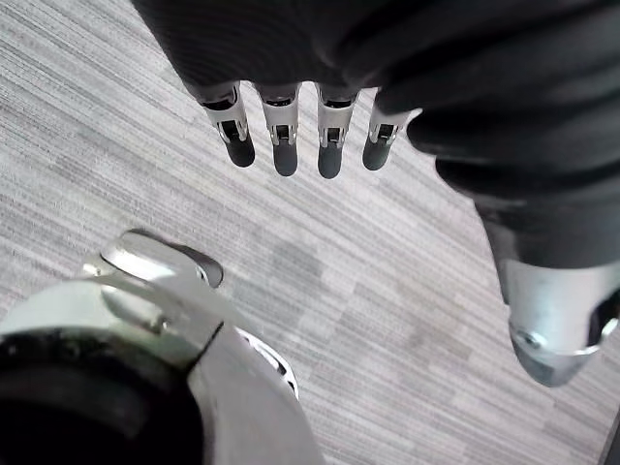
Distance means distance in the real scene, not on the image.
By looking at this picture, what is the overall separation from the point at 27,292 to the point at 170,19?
1.960 ft

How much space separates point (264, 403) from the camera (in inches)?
5.56

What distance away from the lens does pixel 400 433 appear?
621 millimetres

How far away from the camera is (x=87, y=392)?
0.106m

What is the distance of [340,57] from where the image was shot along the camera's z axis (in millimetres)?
66

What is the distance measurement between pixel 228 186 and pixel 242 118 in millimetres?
431

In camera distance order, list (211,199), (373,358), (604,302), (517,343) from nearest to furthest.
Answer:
(604,302) → (517,343) → (211,199) → (373,358)

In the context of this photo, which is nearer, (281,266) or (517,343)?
(517,343)

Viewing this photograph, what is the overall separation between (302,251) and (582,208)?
0.522 metres

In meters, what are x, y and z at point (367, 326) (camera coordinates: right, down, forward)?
(0.102, 0.176, 0.609)

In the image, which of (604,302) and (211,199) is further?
(211,199)

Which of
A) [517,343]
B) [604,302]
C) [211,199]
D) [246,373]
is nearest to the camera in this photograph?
[604,302]

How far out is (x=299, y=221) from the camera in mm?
576

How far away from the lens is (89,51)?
48.9 cm

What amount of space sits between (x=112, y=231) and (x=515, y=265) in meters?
0.573

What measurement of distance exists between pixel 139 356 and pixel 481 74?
14.4cm

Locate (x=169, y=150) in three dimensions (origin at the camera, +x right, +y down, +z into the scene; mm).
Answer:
(-263, -162, 517)

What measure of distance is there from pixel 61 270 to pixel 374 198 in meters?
0.571

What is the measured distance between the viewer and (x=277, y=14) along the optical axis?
2.45 inches

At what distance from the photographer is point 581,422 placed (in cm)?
75.7

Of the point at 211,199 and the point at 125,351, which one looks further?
the point at 211,199

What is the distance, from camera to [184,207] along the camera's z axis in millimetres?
522

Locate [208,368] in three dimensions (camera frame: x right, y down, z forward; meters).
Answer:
(-0.048, 0.055, 0.128)
